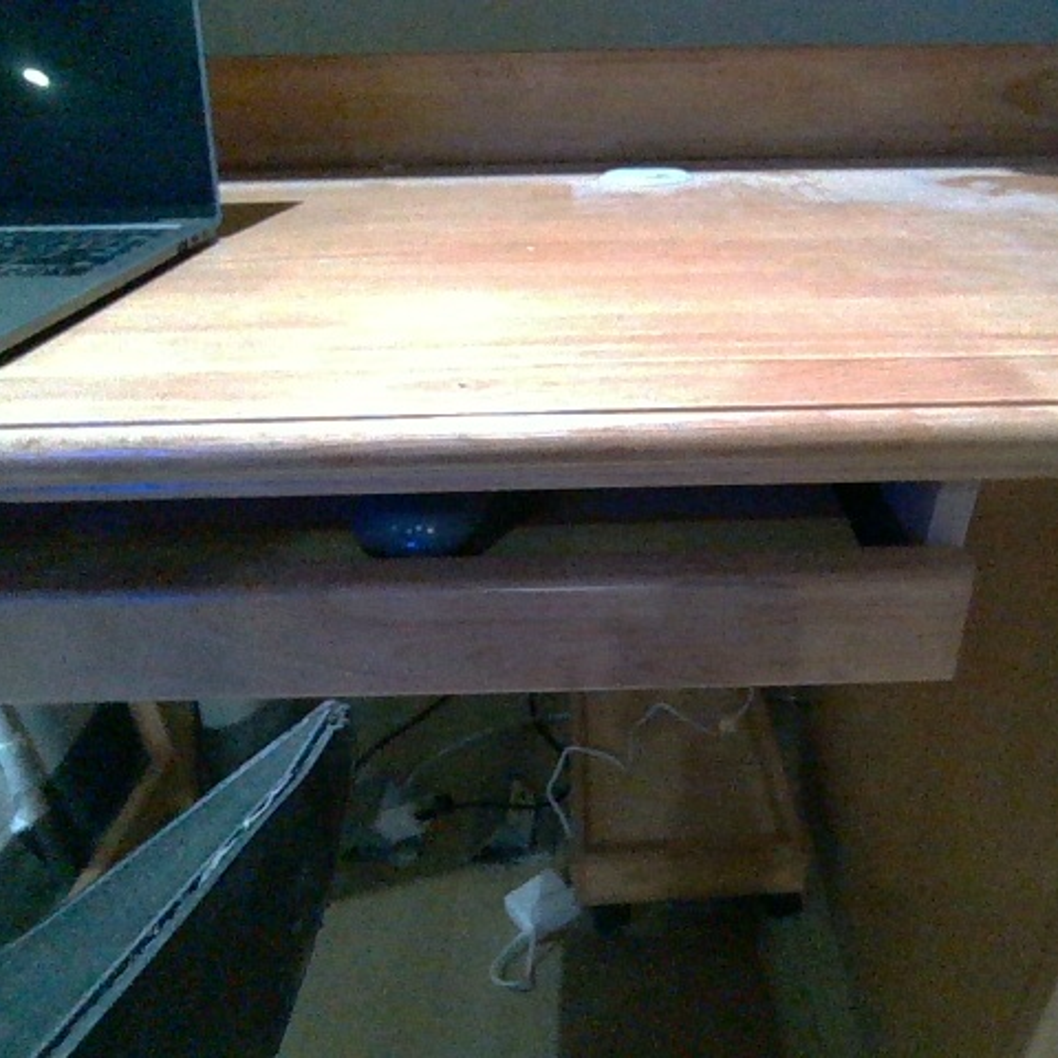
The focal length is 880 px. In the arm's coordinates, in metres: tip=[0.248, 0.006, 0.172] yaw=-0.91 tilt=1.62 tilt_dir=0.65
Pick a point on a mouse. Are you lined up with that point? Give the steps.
Mouse: at (424, 525)
Where the gripper would land if lowered vertically: (700, 936)
Gap right in the picture: about -0.082 m
Gap up in the picture: about 0.191 m
Picture right, in the arm's axes = (cos(yaw), sin(yaw)) = (cos(-0.91), sin(-0.91)) = (0.614, -0.790)
Picture up, in the arm's axes = (-sin(yaw), cos(yaw)) = (0.790, 0.614)
Move = gap right * picture right + gap up * picture up = -0.082 * (0.614, -0.790) + 0.191 * (0.790, 0.614) = (0.101, 0.182) m
Goal = tip + move = (0.248, 0.006) + (0.101, 0.182) = (0.349, 0.188) m
Length of the move = sqrt(0.101^2 + 0.182^2) = 0.208 m
Lined up (within 0.02 m)? 0.208 >= 0.02, so no
